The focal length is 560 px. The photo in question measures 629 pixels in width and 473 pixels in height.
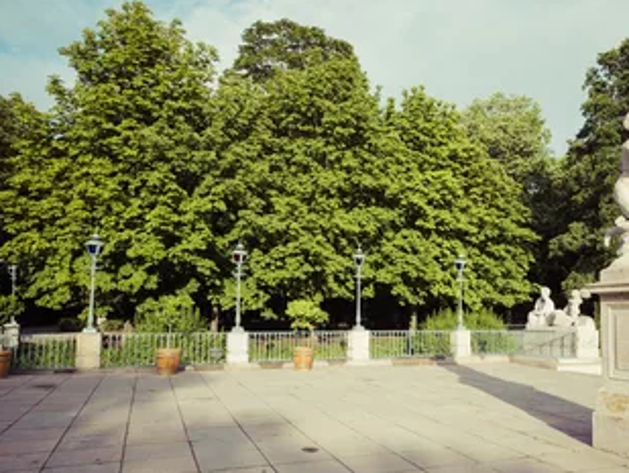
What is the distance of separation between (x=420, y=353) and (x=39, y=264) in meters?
15.4

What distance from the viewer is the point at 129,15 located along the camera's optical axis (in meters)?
23.5

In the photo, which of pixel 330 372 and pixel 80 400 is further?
pixel 330 372

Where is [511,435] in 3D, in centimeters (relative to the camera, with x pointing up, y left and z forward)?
(-273, -271, 715)

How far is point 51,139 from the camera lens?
940 inches

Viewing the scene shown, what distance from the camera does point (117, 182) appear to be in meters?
21.1

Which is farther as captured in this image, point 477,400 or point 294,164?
point 294,164

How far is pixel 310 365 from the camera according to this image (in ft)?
56.8

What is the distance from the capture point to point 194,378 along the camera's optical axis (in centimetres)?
1548

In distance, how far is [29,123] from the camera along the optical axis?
23686 millimetres

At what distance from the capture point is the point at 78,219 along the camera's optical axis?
69.2ft

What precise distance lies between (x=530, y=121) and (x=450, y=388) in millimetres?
28568

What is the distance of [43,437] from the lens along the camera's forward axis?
8297 mm

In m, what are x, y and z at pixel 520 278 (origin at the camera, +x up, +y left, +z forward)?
(-2.15, -10.72, 27.46)

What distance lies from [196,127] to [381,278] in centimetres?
947

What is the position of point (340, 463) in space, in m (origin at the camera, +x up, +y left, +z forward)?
(-2.55, -0.31, 6.13)

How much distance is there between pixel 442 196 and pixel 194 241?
38.2 feet

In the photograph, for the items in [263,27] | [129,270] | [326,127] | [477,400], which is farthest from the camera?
[263,27]

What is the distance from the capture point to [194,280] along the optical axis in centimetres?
2163

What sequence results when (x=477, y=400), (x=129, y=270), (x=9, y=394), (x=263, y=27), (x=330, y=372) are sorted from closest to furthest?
(x=477, y=400) → (x=9, y=394) → (x=330, y=372) → (x=129, y=270) → (x=263, y=27)

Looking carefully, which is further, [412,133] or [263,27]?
[263,27]

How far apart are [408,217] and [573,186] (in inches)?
384

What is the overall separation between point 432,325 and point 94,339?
12414 millimetres
